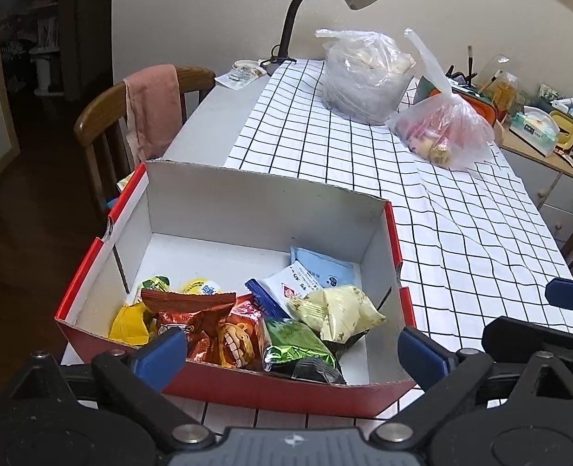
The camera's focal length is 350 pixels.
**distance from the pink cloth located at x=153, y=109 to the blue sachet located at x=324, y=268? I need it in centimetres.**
65.1 centimetres.

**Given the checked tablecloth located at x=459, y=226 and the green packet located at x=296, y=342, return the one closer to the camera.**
The green packet.

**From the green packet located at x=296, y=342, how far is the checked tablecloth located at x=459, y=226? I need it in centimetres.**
45.4 centimetres.

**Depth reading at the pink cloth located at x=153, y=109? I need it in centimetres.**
80.0 centimetres.

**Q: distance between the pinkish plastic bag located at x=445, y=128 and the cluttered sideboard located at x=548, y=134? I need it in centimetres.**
55.4 centimetres.

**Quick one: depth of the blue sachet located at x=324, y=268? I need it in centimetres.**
41.2 centimetres.

